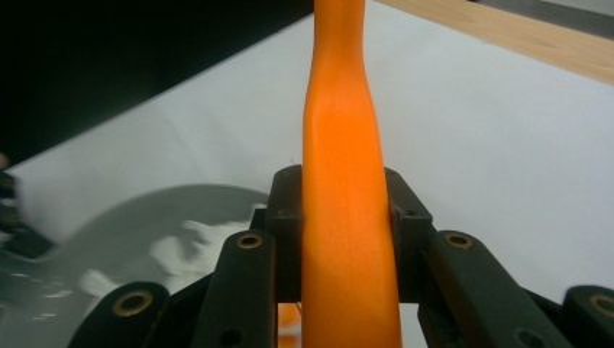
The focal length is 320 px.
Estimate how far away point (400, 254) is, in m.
0.077
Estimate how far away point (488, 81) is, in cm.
27.3
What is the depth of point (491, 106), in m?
0.256
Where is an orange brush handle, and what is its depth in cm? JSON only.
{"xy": [351, 297], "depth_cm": 7.1}
